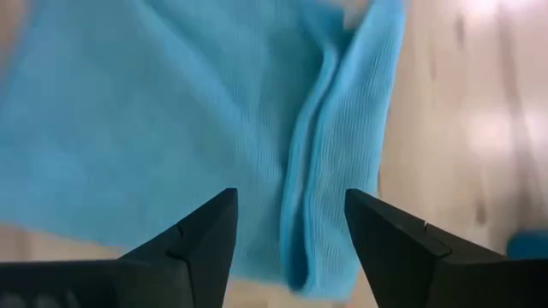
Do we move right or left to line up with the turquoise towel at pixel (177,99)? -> left
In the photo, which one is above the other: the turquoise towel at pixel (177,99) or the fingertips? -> the turquoise towel at pixel (177,99)
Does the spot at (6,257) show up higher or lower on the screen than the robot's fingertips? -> lower
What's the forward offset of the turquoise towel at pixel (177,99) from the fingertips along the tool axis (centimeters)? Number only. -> 8.6
